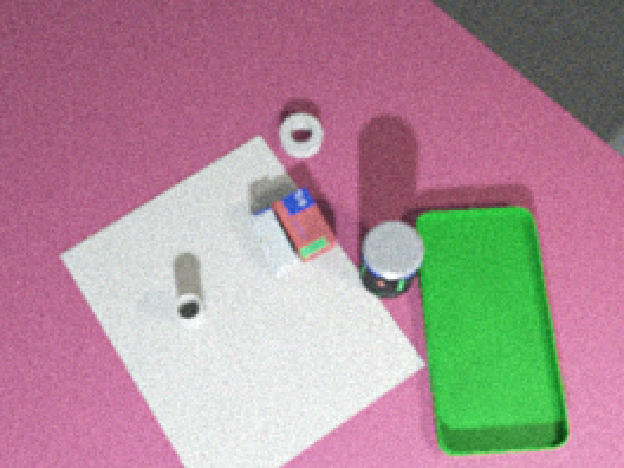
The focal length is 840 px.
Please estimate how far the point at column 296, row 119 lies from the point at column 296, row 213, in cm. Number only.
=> 15
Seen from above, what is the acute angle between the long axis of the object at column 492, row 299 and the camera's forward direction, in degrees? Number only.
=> 3
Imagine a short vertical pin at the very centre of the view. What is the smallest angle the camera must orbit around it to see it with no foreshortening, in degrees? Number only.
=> 71
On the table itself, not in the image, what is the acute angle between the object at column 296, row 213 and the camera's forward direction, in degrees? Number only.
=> 28
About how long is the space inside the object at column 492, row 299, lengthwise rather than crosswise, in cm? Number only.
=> 31
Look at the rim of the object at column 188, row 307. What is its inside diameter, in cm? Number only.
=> 3
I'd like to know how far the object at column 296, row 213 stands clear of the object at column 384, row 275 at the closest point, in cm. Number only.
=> 4
